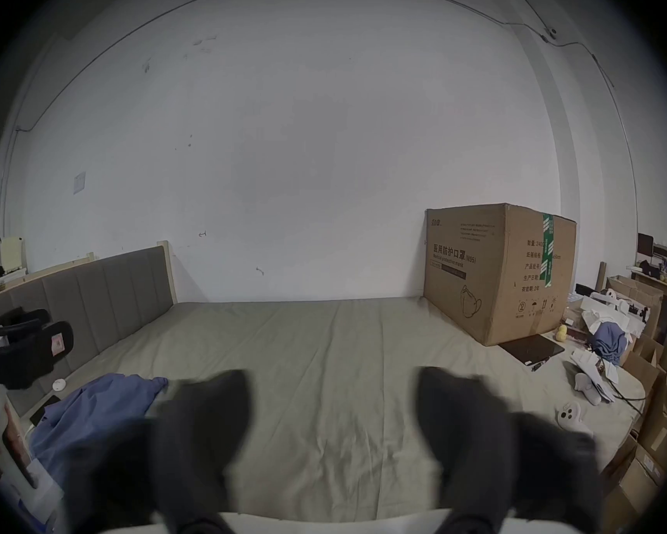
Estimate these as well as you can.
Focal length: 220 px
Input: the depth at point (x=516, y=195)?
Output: 112.2 cm.
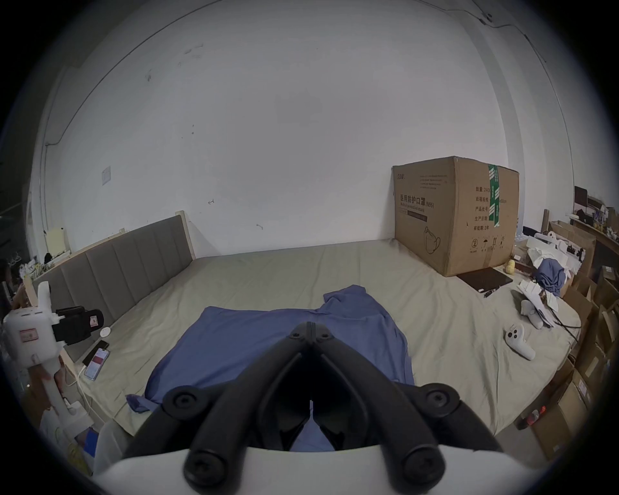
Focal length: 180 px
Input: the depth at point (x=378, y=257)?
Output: 90.7 cm.
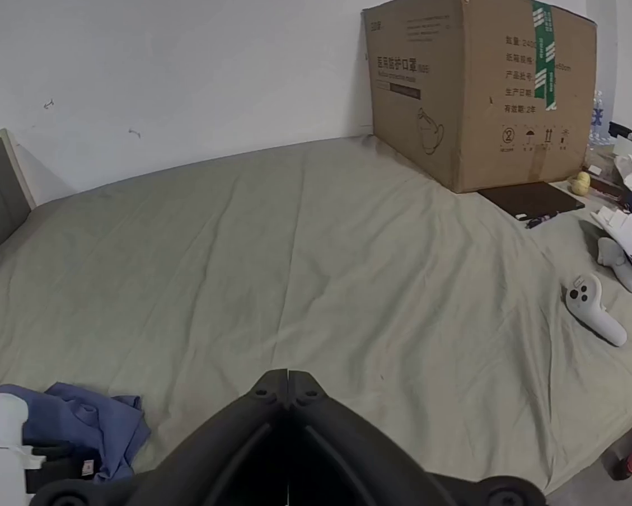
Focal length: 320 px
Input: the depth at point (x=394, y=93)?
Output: 93.4 cm.
